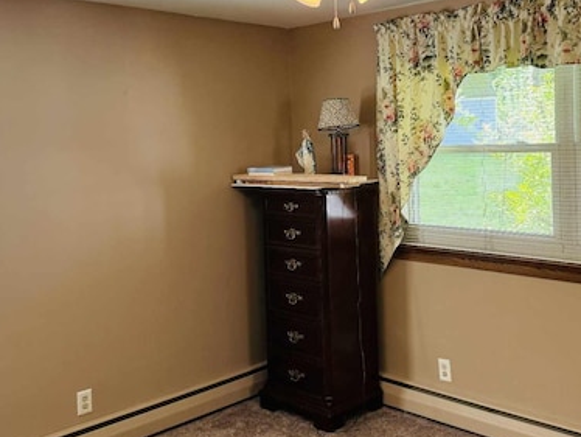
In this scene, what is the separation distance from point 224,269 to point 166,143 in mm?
821

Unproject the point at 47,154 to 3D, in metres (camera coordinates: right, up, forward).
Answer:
(-1.15, 0.31, 3.26)

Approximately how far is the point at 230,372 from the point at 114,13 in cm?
213

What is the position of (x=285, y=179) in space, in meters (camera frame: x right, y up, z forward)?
(-0.03, 0.22, 3.66)

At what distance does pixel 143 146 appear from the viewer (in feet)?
11.8

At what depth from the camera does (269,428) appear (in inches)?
144

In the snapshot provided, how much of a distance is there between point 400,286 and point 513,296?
70 centimetres

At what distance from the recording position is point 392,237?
11.9 ft

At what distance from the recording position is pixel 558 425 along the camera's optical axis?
3.11m

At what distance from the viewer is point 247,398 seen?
4078 millimetres

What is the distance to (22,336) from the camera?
325 cm

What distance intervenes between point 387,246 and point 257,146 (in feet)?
3.47

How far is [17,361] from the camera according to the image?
325cm

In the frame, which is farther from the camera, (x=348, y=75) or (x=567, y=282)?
(x=348, y=75)

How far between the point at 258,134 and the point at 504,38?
1.66 metres

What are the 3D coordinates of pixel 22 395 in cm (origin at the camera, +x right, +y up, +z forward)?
(-122, -81, 327)

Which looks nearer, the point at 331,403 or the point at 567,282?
the point at 567,282

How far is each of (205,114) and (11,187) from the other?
1.13 meters

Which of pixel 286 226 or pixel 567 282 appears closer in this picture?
pixel 567 282

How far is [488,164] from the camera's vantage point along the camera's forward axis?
3.26m

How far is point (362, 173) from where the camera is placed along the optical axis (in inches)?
151
